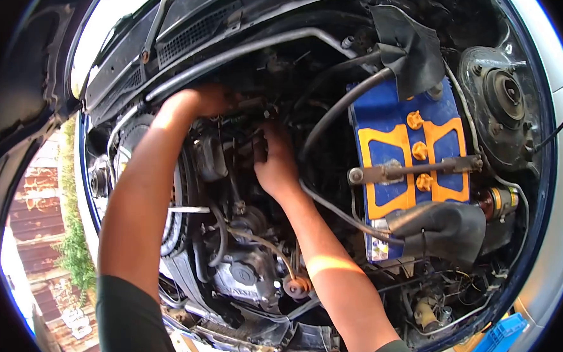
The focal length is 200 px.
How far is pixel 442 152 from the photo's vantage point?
0.195 m

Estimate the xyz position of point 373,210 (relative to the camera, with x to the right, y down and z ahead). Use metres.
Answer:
(0.119, 0.046, 0.233)

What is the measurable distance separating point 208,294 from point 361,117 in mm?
476

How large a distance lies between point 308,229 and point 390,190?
0.138 metres

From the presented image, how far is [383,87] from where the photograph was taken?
0.719 feet

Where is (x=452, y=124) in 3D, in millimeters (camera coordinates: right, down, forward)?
(235, -70, 185)

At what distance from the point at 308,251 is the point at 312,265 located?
0.078 ft

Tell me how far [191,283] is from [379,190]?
41.8 centimetres

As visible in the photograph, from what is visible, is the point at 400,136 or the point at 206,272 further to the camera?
the point at 206,272

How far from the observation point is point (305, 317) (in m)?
0.467

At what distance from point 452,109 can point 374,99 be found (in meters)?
0.125

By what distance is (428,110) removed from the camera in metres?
0.199

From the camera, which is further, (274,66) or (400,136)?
(274,66)

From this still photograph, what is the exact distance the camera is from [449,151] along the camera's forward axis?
19.1 cm

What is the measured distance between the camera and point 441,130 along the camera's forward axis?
0.193 meters

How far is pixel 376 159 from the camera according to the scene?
0.753 feet

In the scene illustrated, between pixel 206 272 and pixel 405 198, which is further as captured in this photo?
pixel 206 272

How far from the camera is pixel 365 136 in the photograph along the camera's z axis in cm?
23.1

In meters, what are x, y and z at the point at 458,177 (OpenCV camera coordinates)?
(0.241, 0.004, 0.187)

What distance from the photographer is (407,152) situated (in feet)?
0.704

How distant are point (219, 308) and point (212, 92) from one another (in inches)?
19.57
